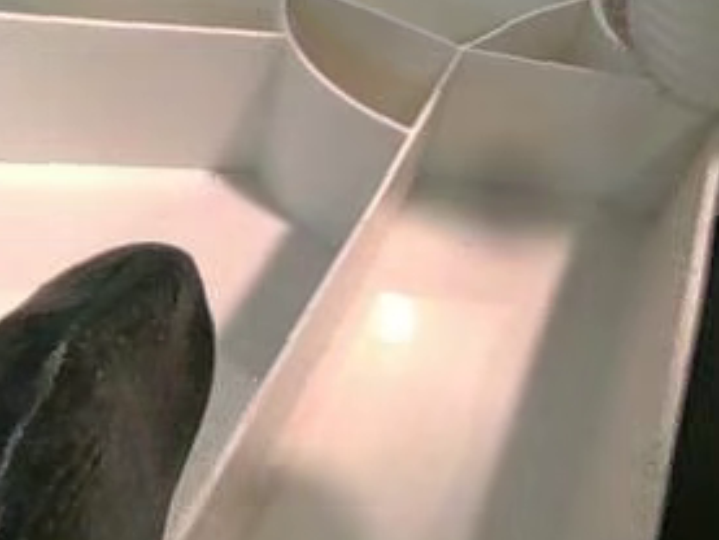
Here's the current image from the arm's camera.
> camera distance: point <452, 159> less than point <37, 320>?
No.
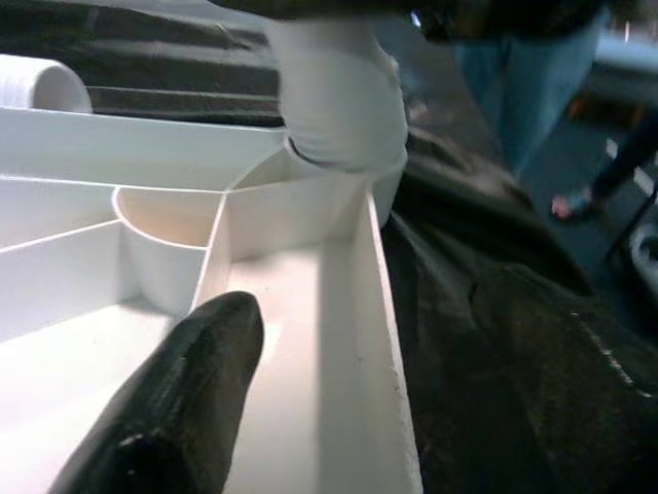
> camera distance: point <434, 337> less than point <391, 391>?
No.
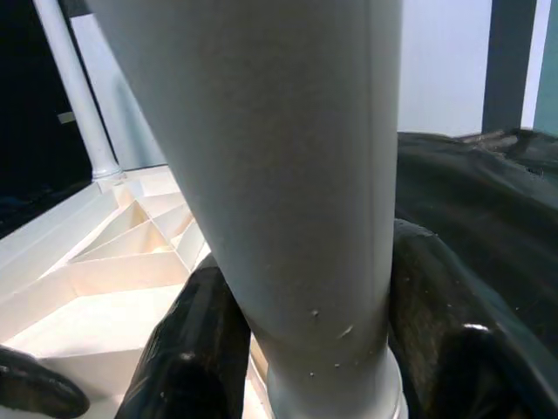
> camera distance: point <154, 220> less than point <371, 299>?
No.
